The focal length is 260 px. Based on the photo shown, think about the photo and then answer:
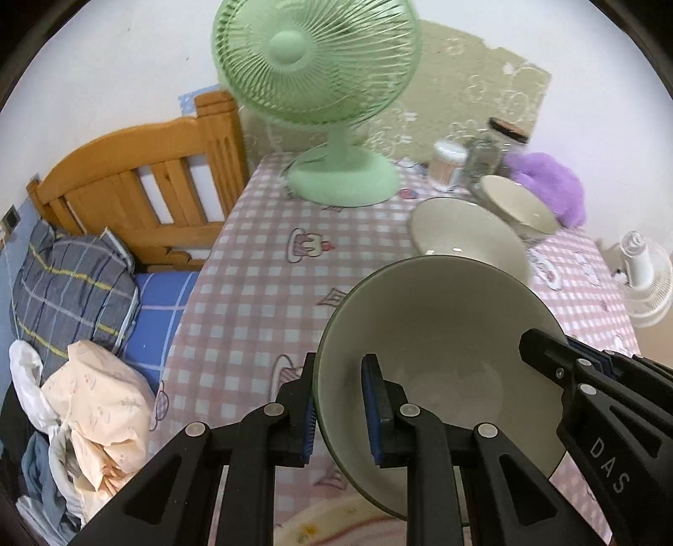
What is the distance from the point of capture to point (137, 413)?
321 millimetres

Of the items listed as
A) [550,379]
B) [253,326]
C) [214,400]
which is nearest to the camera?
[550,379]

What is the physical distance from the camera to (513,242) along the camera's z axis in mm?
217

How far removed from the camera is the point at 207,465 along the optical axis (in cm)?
5.6

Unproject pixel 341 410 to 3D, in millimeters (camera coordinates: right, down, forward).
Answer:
(1, 46, 94)

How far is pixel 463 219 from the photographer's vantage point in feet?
0.799

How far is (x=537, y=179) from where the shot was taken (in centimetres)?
34.4

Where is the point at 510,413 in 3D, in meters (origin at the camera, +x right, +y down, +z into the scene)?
(0.096, 0.067, 0.110)

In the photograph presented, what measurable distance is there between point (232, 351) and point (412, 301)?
16.3cm

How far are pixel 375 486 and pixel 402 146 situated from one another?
0.494m

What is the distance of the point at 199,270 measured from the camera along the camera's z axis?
0.693 m

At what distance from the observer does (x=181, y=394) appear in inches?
7.21

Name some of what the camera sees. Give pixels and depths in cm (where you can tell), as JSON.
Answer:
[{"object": "wide pale bowl", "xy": [438, 336], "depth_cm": 13.6}, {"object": "wooden bed", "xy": [139, 185], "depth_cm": 45.6}, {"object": "white fan", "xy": [644, 273]}]

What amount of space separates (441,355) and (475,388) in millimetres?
31

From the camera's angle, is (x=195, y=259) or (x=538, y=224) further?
(x=195, y=259)

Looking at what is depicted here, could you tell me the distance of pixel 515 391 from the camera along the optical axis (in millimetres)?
114

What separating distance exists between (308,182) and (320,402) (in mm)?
321

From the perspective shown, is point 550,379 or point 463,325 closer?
point 550,379
